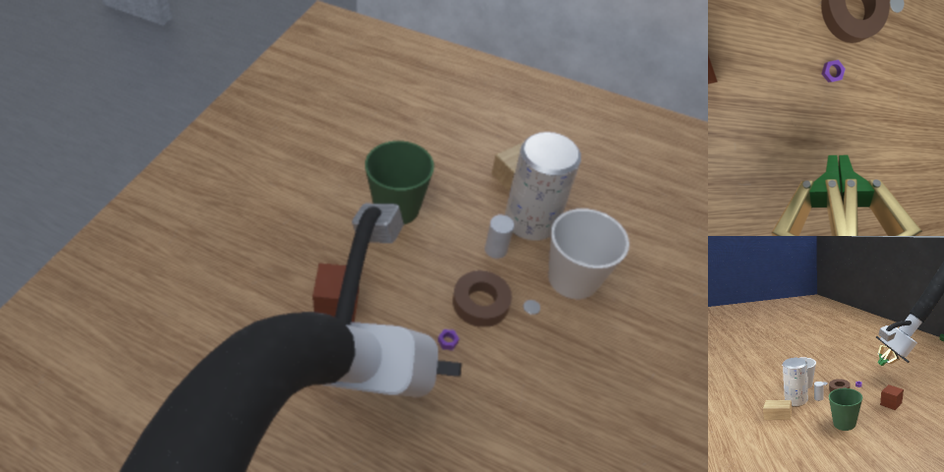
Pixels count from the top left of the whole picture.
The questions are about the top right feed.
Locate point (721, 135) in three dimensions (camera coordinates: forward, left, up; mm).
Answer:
(157, 93, -15)

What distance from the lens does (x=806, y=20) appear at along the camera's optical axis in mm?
169

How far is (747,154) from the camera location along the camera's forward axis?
16.7 centimetres

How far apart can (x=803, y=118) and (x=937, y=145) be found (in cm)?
19.4

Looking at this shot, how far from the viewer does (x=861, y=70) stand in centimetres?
19.7

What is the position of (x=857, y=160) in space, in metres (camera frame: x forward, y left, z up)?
(0.212, -0.036, -0.049)

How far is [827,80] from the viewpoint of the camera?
0.182 meters

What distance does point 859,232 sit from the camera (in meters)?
0.228

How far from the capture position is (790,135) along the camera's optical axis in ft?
0.588

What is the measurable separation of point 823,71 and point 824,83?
13mm

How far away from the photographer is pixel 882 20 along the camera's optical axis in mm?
177

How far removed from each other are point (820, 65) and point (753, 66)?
2.49 inches

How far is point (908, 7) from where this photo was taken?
208 mm
